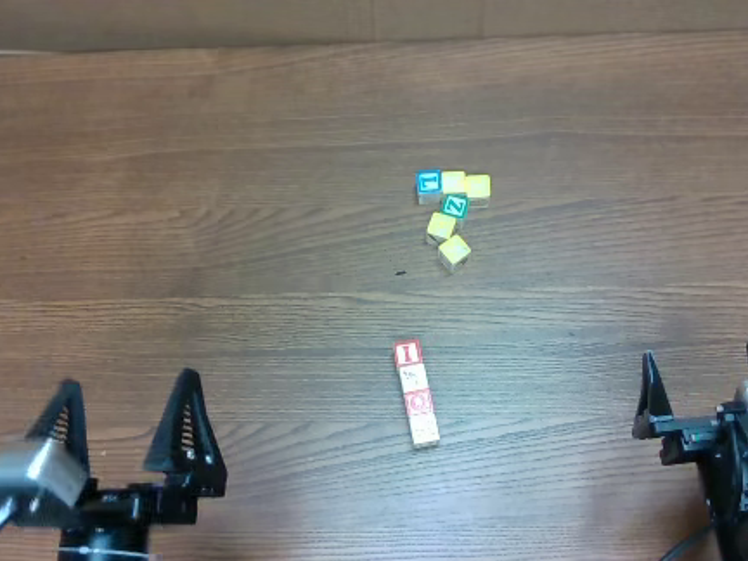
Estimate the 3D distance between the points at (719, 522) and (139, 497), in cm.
47.5
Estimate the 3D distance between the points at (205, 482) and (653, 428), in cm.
38.7
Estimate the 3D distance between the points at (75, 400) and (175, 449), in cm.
12.7
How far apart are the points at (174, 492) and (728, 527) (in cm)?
45.1
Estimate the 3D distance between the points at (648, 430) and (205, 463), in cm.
38.3
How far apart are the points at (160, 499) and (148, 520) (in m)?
0.015
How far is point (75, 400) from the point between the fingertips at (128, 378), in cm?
4.9
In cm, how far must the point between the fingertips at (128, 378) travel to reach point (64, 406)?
5.2
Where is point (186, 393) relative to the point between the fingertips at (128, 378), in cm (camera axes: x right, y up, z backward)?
4.7, -0.9, 2.1
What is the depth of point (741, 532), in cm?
62.3
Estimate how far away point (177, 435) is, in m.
0.513
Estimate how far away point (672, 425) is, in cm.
68.2
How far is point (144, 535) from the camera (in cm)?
52.6
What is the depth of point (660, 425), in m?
0.683
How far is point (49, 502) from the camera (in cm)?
51.7
